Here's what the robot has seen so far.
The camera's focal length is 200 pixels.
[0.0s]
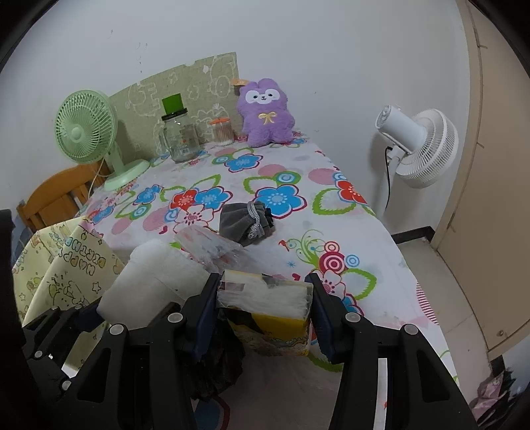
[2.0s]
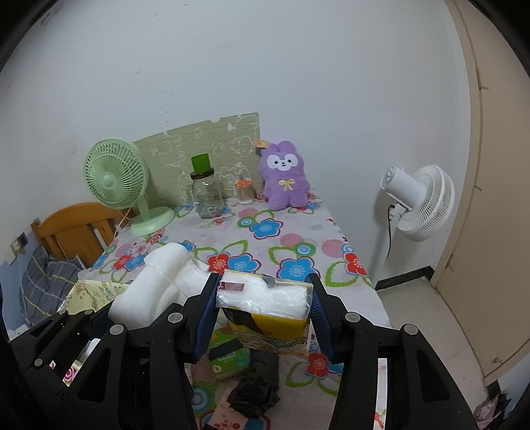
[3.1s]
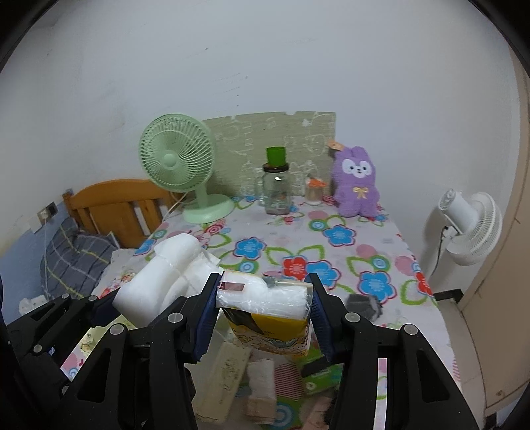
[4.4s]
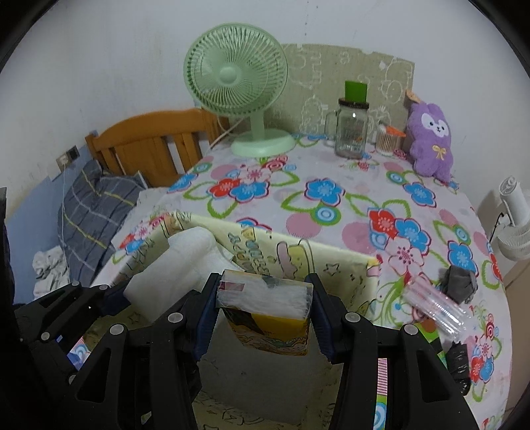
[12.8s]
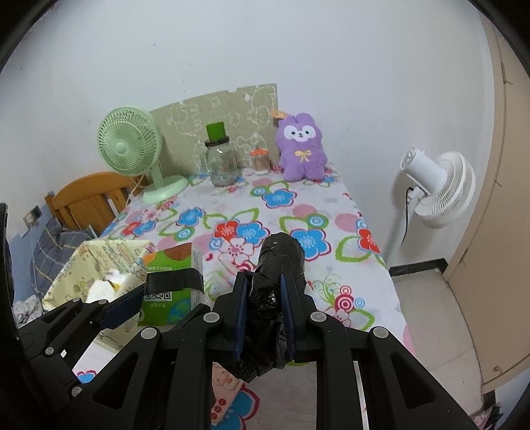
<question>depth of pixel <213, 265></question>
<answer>about 34.3 cm</answer>
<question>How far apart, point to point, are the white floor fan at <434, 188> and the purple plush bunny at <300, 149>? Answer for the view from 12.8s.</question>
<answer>about 46.4 cm</answer>
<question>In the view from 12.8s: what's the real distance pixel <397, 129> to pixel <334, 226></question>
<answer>about 52.6 cm</answer>
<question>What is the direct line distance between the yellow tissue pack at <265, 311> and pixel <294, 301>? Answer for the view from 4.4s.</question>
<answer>about 1.4 cm</answer>
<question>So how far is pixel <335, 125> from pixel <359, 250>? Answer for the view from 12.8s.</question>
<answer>about 46.9 cm</answer>
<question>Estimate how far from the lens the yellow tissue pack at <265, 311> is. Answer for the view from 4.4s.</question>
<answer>about 8.8 cm</answer>
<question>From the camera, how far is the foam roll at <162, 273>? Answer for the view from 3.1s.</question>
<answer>about 12.7 cm</answer>
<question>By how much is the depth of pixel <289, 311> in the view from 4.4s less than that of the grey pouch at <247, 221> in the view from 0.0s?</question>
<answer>13.2 cm</answer>
